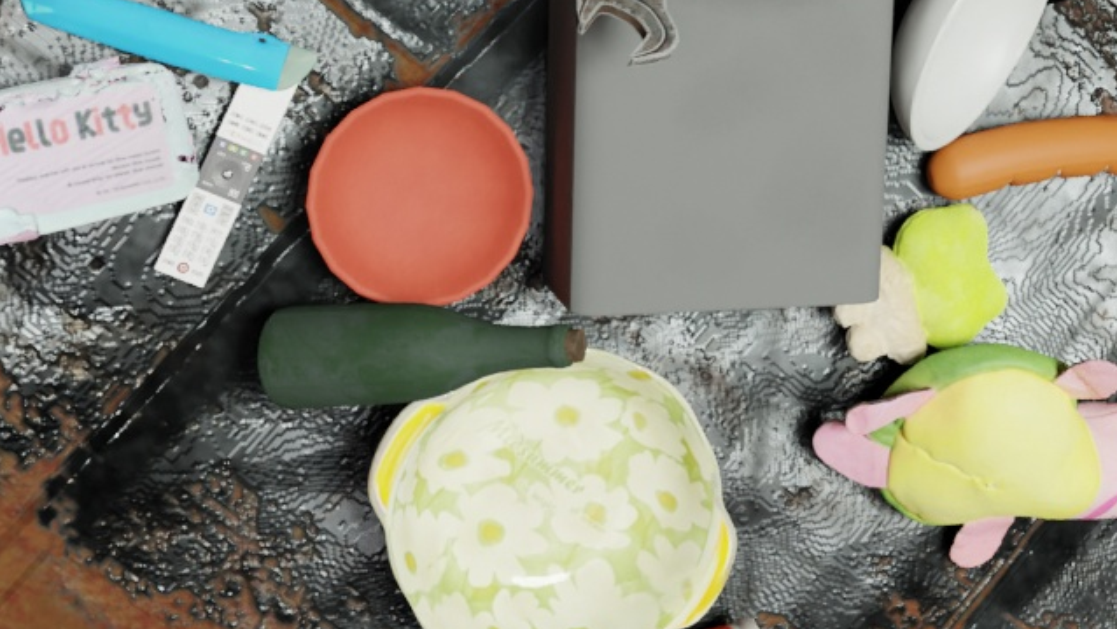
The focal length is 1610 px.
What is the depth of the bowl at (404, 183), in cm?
89.0
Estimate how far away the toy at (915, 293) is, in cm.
98.2
